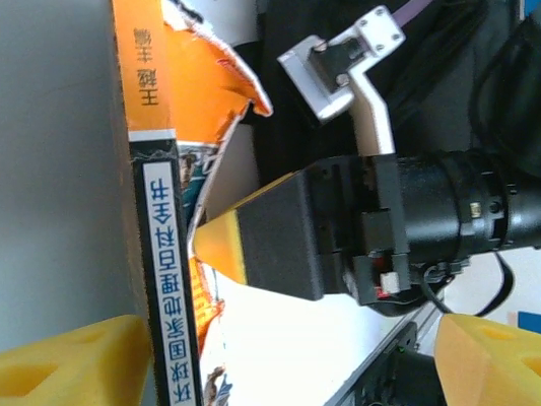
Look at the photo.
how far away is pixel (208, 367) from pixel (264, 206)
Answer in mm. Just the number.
101
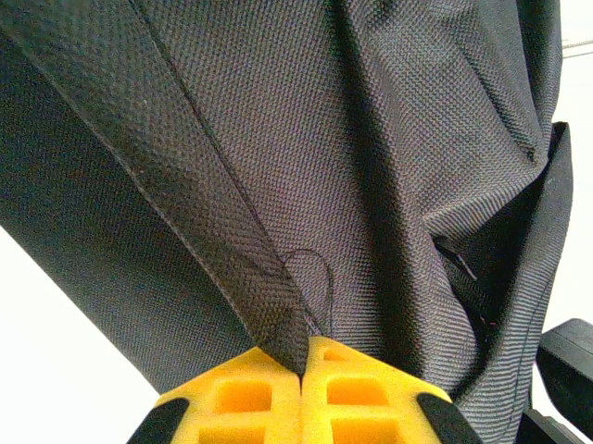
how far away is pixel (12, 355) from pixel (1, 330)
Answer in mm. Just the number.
12
